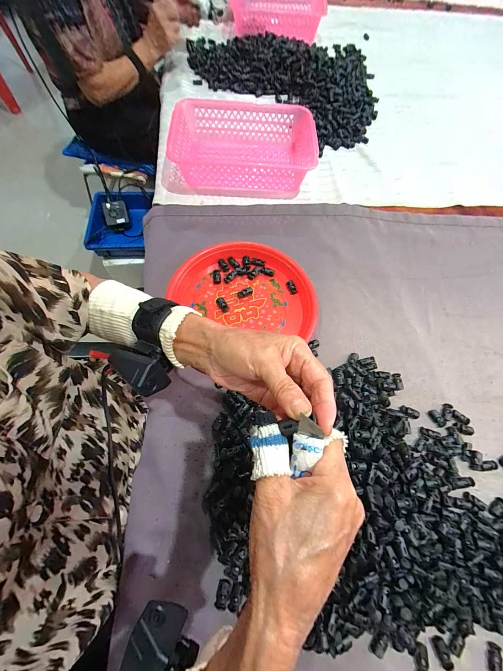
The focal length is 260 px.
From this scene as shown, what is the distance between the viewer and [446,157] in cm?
68.9

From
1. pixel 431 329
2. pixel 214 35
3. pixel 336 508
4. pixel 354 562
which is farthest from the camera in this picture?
pixel 214 35

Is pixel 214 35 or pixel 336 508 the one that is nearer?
pixel 336 508

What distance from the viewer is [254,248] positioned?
1.665 feet

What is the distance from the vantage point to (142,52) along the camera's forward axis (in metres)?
0.761

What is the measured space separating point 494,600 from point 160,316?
1.739ft

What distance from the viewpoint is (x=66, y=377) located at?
293 mm

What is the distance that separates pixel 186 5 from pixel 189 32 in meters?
0.086

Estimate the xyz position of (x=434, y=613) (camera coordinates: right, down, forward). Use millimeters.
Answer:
(220, 334, 316)

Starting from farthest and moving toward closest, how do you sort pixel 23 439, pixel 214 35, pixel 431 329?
pixel 214 35, pixel 431 329, pixel 23 439

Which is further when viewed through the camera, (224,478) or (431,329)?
(431,329)

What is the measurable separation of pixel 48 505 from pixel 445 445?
515 millimetres

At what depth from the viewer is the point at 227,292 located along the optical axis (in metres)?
0.491

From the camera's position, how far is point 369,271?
529mm

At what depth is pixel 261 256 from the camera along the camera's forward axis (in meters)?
0.514

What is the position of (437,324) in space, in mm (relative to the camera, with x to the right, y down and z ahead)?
(349, -20, 493)

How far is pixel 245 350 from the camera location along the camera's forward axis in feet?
0.675

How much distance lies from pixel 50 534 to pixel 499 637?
534mm

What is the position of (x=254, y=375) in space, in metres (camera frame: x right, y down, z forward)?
(0.003, 0.031, 0.205)

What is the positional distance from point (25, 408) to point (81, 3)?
0.956 metres

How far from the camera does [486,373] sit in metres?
0.465

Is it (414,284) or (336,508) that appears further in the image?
(414,284)

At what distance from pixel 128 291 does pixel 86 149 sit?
0.955m
